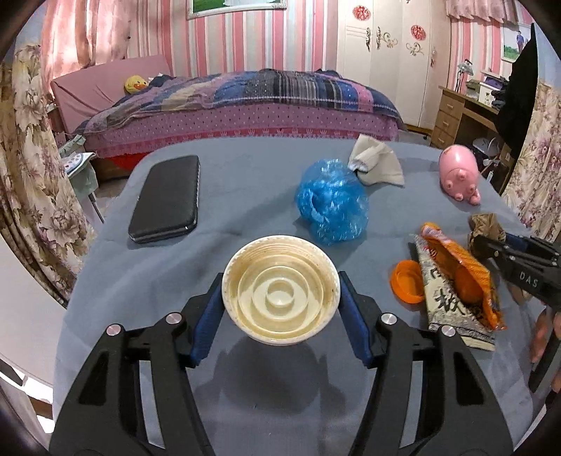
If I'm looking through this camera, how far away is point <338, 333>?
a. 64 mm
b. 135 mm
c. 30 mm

b

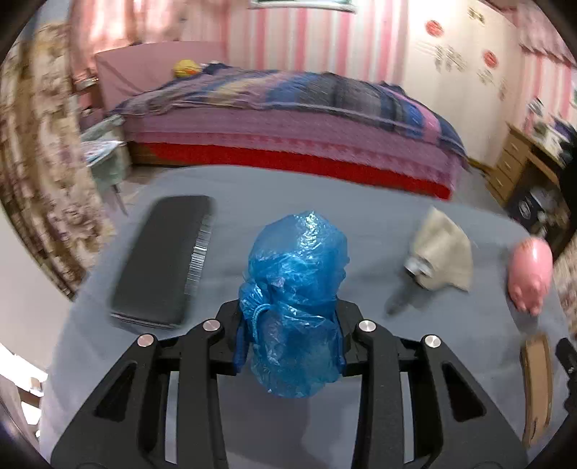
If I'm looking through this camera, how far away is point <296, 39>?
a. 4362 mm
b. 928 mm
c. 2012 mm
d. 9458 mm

c

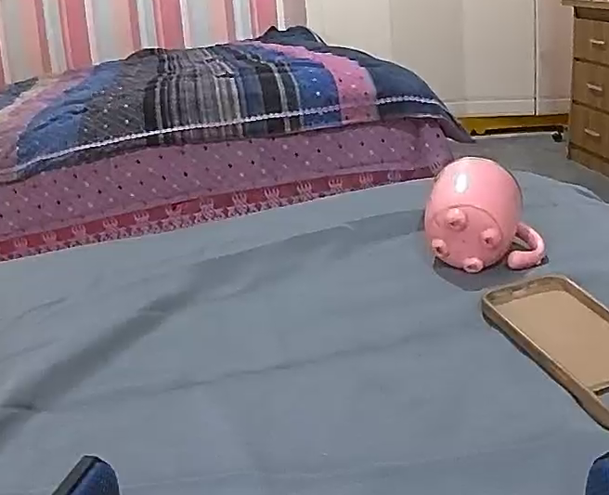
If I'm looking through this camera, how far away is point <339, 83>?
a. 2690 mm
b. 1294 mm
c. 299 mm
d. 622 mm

b

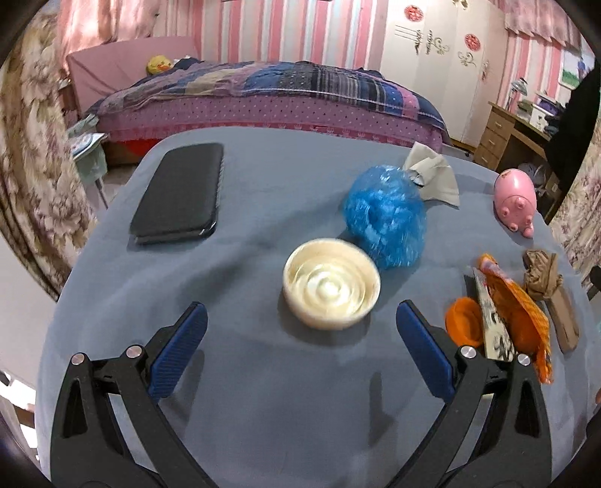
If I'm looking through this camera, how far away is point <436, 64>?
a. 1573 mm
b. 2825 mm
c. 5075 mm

a

